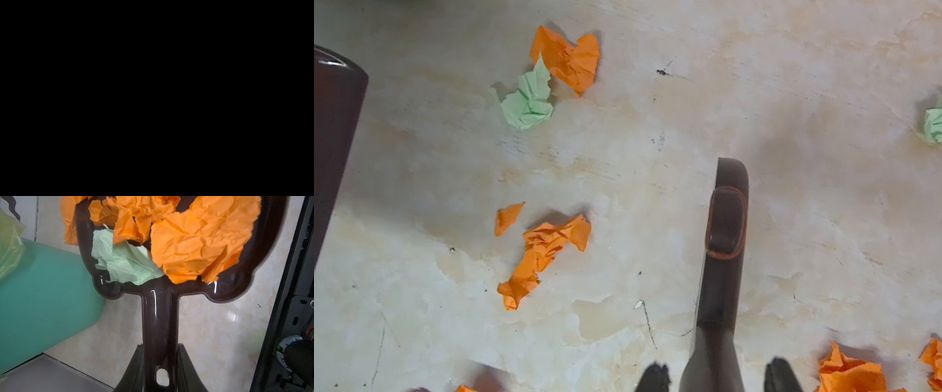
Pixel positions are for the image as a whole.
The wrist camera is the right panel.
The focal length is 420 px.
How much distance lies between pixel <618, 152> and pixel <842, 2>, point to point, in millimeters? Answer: About 254 millimetres apart.
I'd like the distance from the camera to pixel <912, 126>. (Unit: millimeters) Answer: The depth is 336 millimetres.
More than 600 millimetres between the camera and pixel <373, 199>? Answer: Nope
